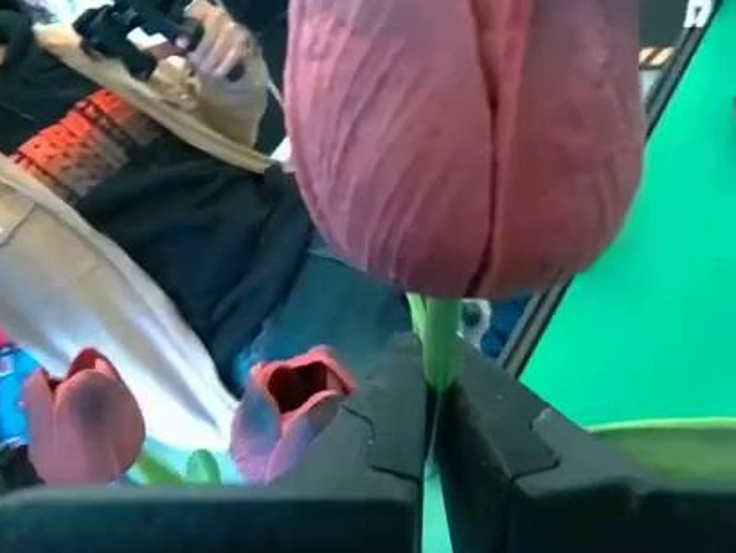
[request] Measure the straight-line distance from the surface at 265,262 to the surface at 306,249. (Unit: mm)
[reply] 66 mm
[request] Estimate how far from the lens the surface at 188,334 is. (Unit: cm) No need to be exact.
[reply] 75 cm
